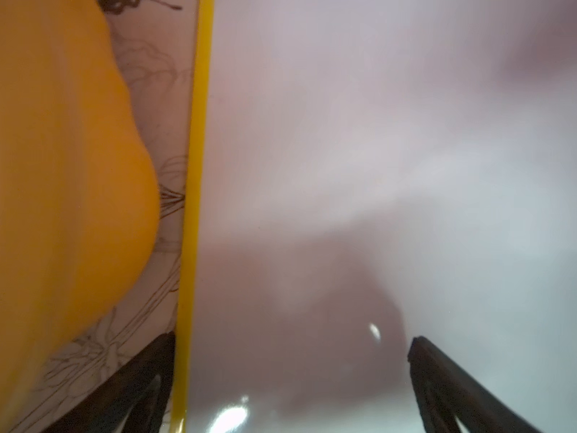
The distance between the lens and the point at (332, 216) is 3.9 in.
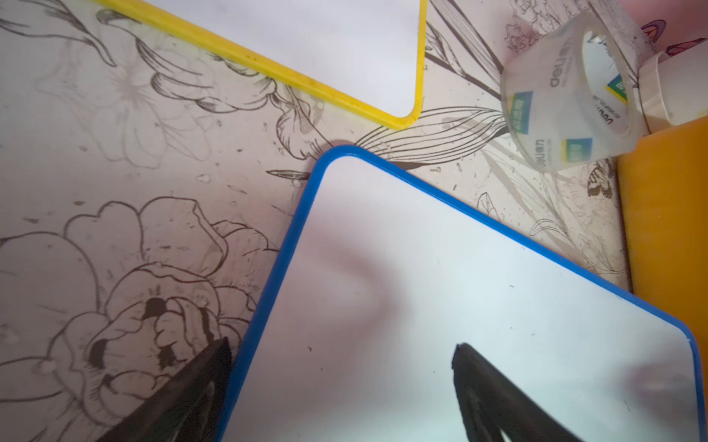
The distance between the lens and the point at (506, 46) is 8.0 in.
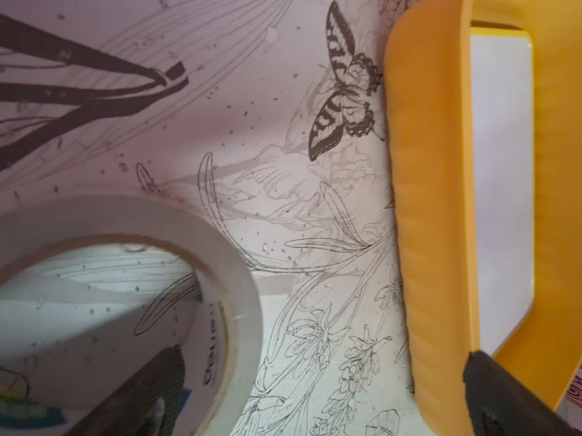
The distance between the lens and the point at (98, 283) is 5.4 in.
